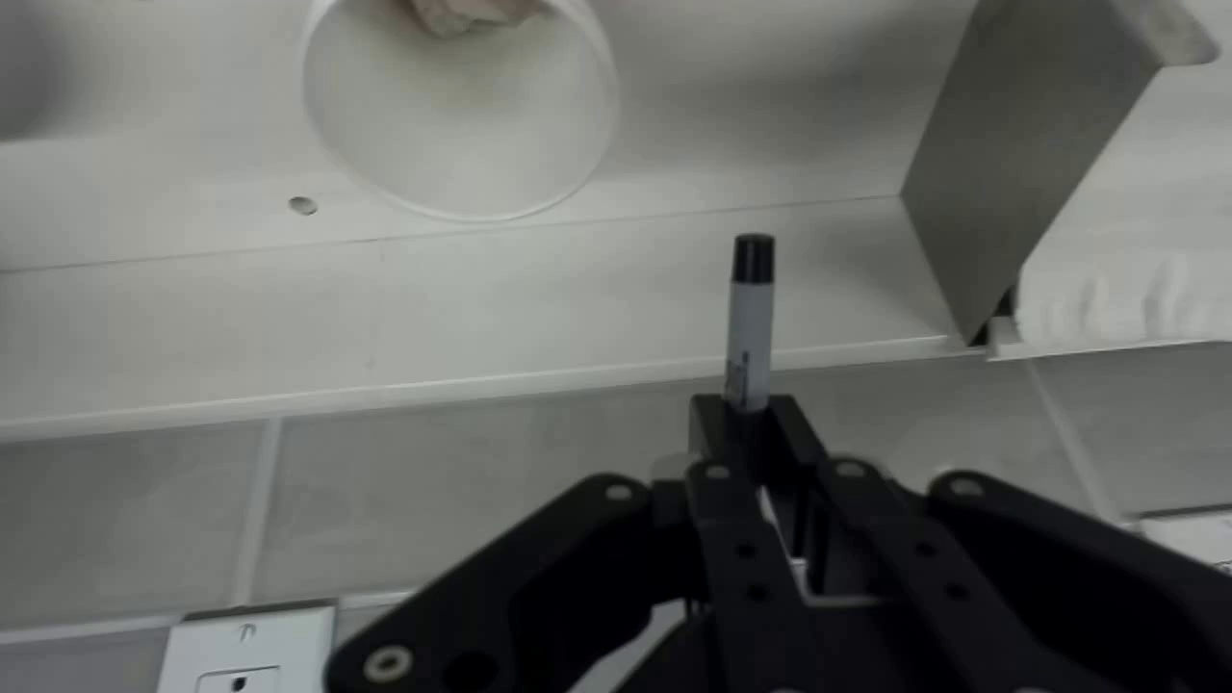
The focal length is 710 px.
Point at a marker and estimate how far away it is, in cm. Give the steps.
Position in the image: (751, 311)
Edges: (745, 412), (754, 233)
Size in the image = √((754 - 745)² + (412 - 233)²) = 179 px
True size ≈ 3.9 cm
Distance = focal length × true size / size in the image = 710 × 3.9 / 179 = 15.5 cm
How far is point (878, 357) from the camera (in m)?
0.39
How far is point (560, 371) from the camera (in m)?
0.38
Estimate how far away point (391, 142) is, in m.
0.23
